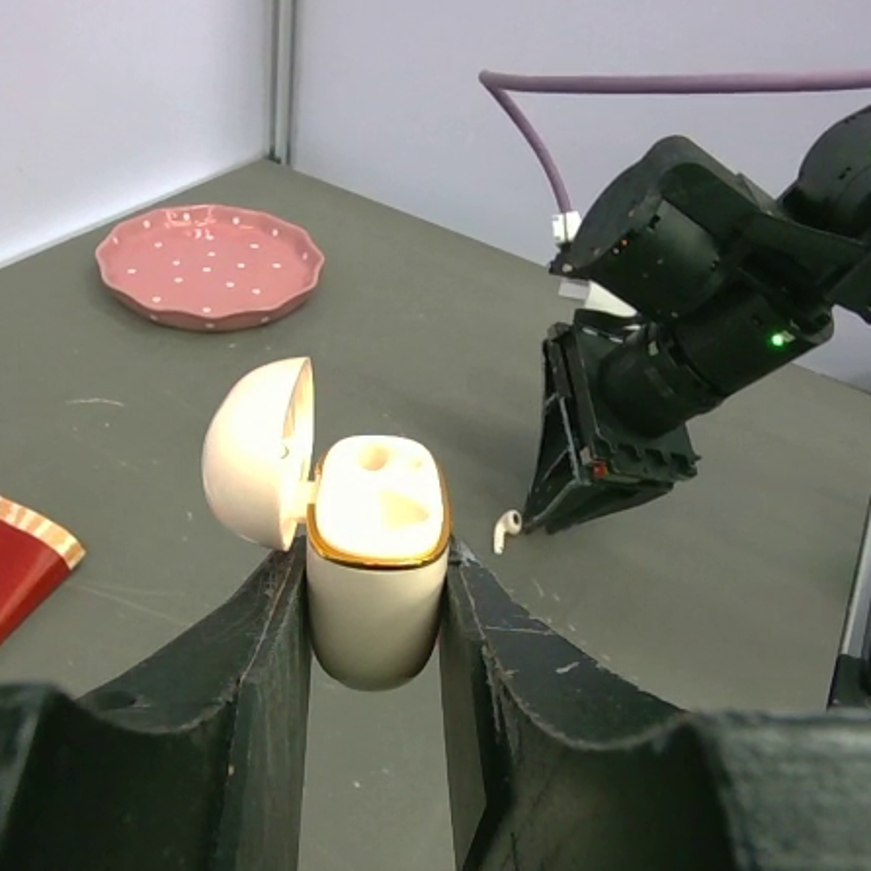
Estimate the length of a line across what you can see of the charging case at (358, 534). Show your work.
Physical size ≈ 5.2 cm
Endpoints: (246, 377), (434, 641)
Size in the image = sqrt((434 - 246)^2 + (641 - 377)^2) = 324 px
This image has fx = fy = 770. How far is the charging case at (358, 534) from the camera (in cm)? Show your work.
Depth = focal length * physical size / size in the image = 770 * 5.2 / 324 = 12.4 cm
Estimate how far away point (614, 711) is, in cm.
7.1
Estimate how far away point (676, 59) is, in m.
0.674
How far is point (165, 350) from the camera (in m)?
0.604
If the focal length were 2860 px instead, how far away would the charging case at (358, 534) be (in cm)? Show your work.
Depth = focal length * physical size / size in the image = 2860 * 5.2 / 324 = 45.9 cm
